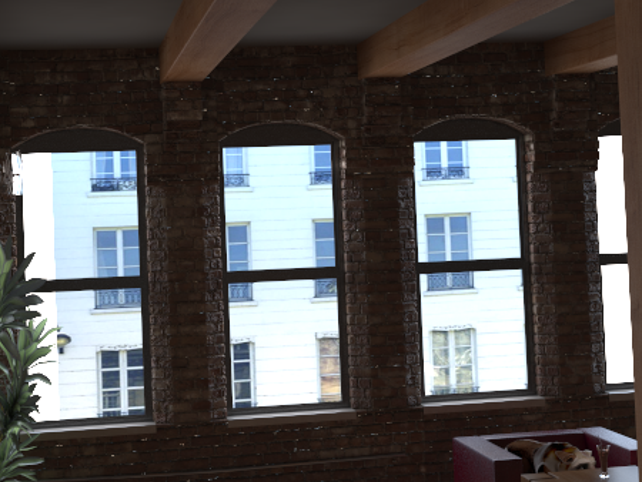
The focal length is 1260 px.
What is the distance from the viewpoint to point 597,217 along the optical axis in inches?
391

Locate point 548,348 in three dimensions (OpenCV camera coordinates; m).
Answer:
(1.73, 0.81, 9.74)

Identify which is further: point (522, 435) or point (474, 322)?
point (474, 322)

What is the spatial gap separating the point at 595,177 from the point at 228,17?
4649mm

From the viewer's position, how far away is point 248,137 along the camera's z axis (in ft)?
30.8

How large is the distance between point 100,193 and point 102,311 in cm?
86

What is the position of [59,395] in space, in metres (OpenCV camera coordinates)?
(-1.89, 1.11, 9.15)

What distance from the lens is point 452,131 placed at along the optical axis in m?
9.69

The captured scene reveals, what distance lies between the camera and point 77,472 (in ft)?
29.6

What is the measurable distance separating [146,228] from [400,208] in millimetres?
1890

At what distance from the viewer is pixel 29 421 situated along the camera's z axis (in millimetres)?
8207

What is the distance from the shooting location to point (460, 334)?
31.9 ft

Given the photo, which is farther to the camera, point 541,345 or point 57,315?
point 541,345

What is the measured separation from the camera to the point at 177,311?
30.0 feet

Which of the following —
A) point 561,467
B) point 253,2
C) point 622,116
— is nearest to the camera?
point 622,116

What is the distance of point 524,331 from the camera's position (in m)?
9.84

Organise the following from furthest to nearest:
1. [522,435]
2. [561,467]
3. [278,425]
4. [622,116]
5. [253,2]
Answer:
[278,425], [522,435], [561,467], [253,2], [622,116]

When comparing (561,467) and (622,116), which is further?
(561,467)

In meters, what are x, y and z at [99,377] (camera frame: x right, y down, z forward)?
(-1.61, 0.98, 9.21)

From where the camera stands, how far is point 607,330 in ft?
32.7

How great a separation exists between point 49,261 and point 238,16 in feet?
11.9

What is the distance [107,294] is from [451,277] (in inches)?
102

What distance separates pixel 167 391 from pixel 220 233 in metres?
1.21
